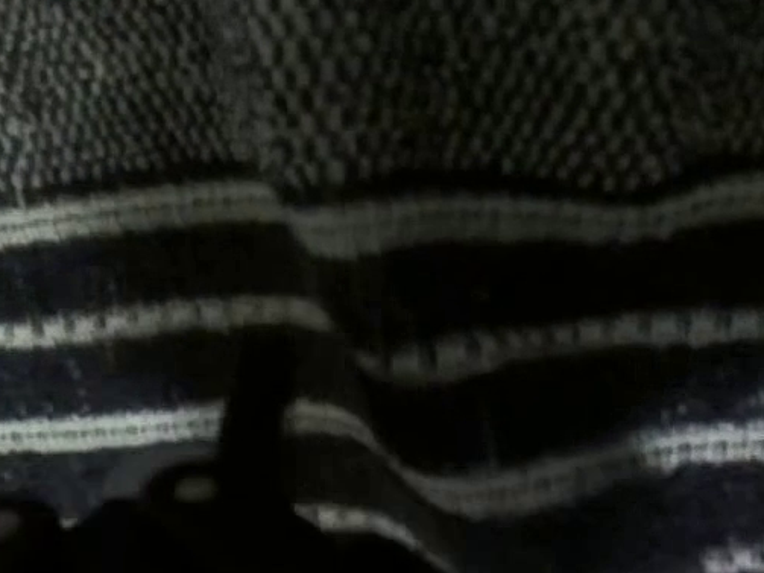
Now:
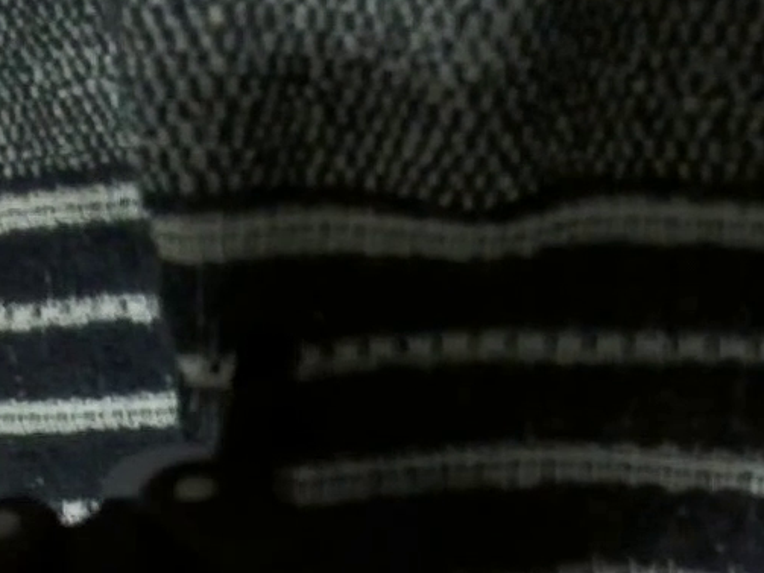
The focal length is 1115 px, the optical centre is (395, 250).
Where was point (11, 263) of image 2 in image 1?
[71, 272]
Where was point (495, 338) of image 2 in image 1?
[629, 323]
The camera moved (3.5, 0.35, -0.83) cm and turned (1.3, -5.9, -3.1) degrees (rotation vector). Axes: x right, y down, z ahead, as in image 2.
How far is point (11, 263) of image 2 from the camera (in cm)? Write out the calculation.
In image 1: (71, 272)
Lens distortion: small
With the camera's turn undone = (71, 272) rotated by (-1.3, 5.9, 3.1) degrees = (191, 282)
Shift in x = 191 − 11 = 180 px
Pixels from centre = 191 − 395 = -204 px
Depth = (focal length × move right − pixels from centre × move ahead) ÷ shift = (1115 × 3.5 − (-204) × (-0.83)) ÷ 180 = (3902.5 − 169.32) ÷ 180 = 3733.18 ÷ 180 = 20.7 cm
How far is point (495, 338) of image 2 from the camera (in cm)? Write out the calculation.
In image 1: (629, 323)
Lens distortion: small
With the camera's turn undone = (629, 323) rotated by (-1.3, 5.9, 3.1) degrees = (747, 367)
Shift in x = 747 − 495 = 252 px
Pixels from centre = 747 − 395 = 352 px
Depth = (focal length × move right − pixels from centre × move ahead) ÷ shift = (1115 × 3.5 − 352 × (-0.83)) ÷ 252 = (3902.5 − (-292.16)) ÷ 252 = 4194.66 ÷ 252 = 16.6 cm
